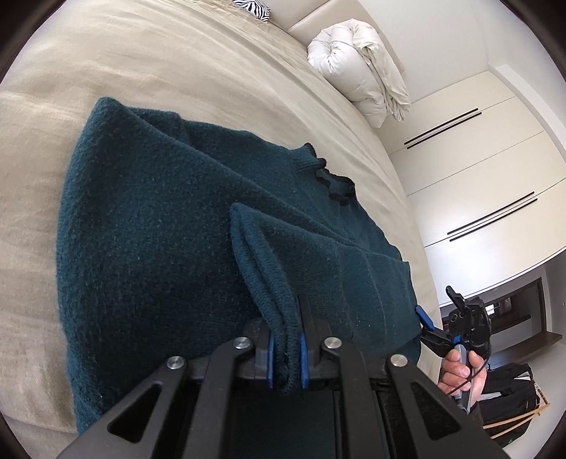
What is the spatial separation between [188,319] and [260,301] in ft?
0.12

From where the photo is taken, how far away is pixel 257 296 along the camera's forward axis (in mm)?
106

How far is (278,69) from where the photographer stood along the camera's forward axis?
0.39m

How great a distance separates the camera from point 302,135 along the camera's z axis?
287mm

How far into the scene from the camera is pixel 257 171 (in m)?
0.16

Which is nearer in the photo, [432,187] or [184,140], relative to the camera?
[184,140]

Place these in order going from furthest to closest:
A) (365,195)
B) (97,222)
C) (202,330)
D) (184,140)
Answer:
1. (365,195)
2. (184,140)
3. (202,330)
4. (97,222)

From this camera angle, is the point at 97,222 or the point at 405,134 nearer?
the point at 97,222

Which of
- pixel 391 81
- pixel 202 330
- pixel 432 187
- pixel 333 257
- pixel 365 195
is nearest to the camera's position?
pixel 202 330

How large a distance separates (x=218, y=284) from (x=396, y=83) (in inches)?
53.39

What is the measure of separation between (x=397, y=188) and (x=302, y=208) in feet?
2.70

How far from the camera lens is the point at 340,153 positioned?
40.3cm

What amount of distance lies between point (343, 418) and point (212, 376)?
4.4 centimetres

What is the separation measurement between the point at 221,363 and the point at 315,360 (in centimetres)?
3.5

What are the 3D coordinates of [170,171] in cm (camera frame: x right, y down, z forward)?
(-5.9, -3.2, 10.2)

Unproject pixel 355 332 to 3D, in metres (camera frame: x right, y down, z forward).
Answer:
(0.064, 0.089, 0.167)

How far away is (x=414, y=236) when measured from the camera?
0.75 m

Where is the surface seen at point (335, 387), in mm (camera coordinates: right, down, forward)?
(20, 59, 64)

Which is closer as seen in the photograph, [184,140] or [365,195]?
[184,140]

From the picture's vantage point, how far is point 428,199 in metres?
1.56

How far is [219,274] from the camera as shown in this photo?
0.11m

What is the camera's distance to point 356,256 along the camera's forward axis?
223 mm

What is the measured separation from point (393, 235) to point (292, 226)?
416mm
